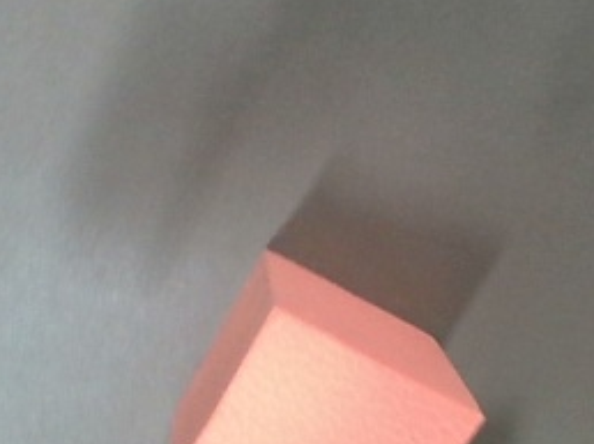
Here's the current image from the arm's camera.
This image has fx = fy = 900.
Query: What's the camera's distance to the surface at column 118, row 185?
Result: Approx. 26.3 centimetres.
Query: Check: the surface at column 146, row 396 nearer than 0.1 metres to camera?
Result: No.
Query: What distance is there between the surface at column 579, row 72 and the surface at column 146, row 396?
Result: Approx. 16.3 centimetres.
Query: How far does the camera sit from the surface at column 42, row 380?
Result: Approx. 27.2 centimetres.
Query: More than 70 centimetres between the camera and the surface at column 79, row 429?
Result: No.
